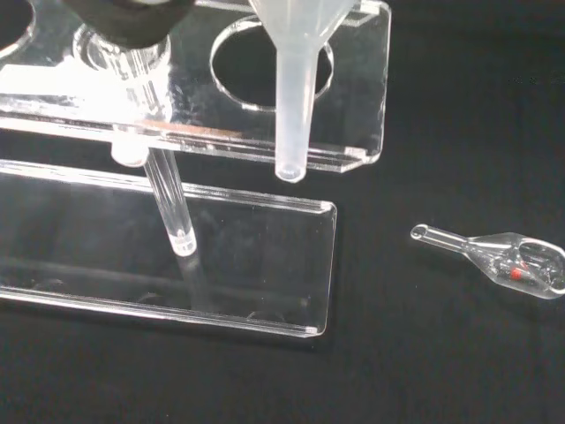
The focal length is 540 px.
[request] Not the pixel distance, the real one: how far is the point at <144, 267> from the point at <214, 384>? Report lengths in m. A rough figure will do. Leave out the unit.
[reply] 0.09
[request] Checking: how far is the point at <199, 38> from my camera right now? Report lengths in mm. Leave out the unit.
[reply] 204
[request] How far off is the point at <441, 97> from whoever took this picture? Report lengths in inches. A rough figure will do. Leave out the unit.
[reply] 17
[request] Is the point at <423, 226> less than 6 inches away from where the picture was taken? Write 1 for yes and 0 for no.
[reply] 0
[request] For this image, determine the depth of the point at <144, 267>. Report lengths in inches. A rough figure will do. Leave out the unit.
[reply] 14
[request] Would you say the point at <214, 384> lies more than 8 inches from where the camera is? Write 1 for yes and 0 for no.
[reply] 1
